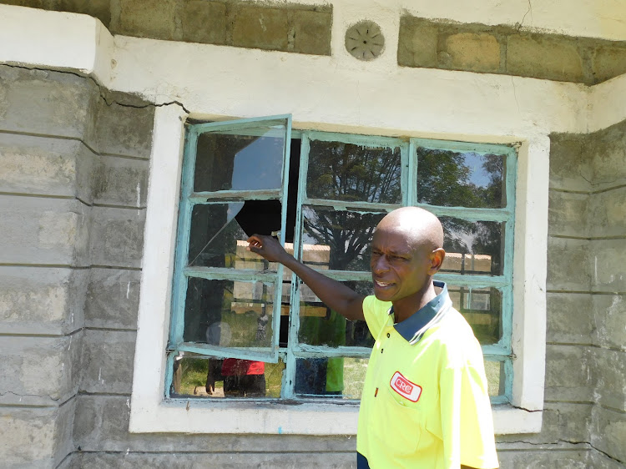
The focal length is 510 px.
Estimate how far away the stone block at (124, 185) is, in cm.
251.8
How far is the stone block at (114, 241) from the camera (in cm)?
249.2
